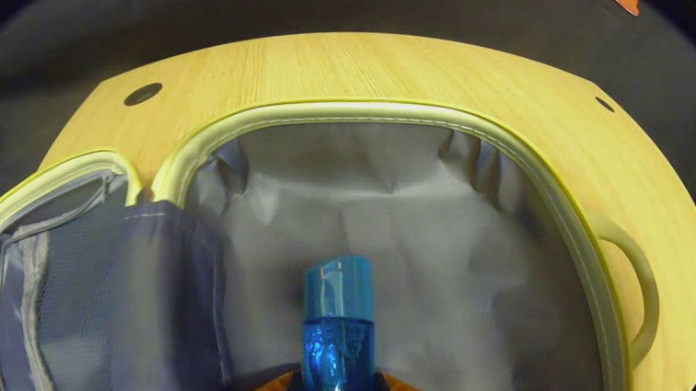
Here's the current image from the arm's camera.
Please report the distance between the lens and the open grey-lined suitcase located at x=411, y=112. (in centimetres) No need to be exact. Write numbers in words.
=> Eighteen centimetres.
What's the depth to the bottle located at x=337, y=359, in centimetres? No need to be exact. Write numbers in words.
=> Eleven centimetres.
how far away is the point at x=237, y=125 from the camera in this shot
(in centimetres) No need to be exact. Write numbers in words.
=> Seventeen centimetres.
